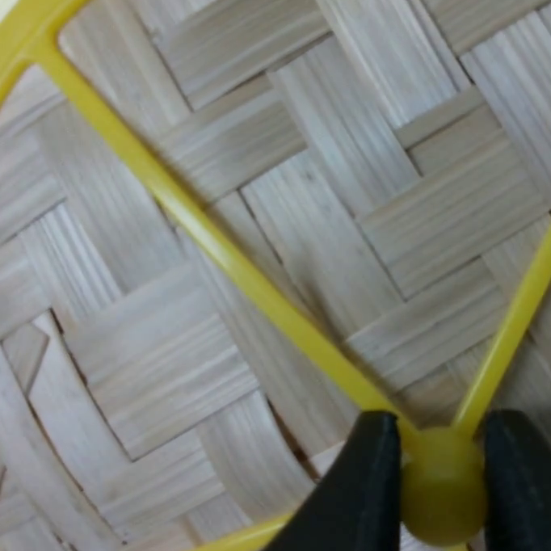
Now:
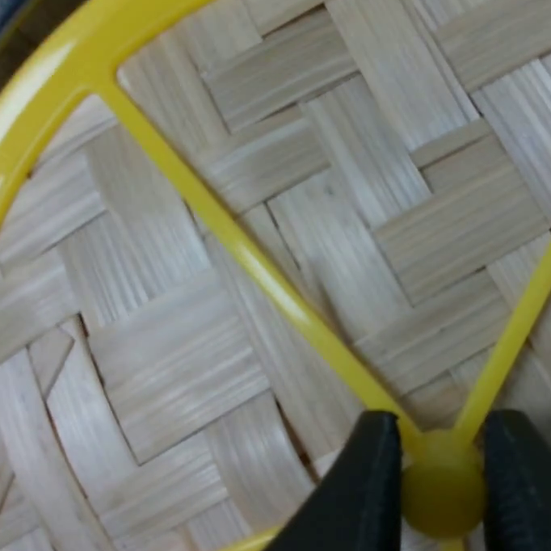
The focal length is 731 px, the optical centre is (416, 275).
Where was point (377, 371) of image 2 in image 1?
moved
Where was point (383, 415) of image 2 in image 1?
on the gripper
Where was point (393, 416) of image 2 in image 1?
on the gripper
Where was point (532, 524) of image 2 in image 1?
on the gripper
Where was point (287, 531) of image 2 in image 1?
on the gripper
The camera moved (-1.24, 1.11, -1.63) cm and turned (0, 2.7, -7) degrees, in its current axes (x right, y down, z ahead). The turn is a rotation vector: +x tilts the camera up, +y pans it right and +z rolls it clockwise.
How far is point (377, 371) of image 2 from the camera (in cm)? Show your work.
In image 1: it moved, so can't triangulate
Depth by eye ≈ 13.3 cm
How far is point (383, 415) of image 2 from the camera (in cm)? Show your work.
In image 1: it moves with the camera, so can't triangulate
Depth by eye ≈ 11.3 cm
